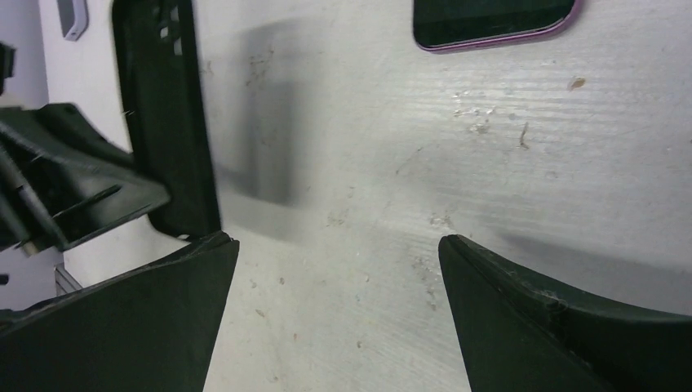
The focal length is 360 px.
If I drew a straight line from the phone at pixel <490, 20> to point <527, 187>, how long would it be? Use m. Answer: 0.074 metres
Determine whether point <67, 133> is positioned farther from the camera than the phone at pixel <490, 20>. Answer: yes
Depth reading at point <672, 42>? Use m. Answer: 0.123 metres
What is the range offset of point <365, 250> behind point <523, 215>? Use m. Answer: 0.058 metres
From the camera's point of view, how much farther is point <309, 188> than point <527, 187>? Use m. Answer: 0.084 metres
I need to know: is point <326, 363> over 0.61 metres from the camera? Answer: no
